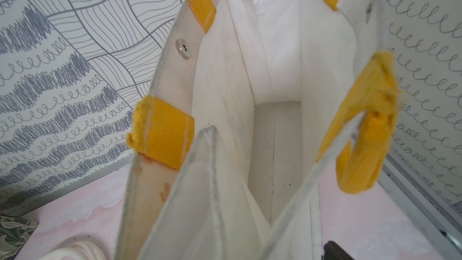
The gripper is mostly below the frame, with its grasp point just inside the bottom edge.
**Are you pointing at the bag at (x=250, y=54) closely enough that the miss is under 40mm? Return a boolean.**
false

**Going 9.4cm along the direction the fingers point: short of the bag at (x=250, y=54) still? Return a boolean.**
true

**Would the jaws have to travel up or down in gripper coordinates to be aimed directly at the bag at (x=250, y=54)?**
up

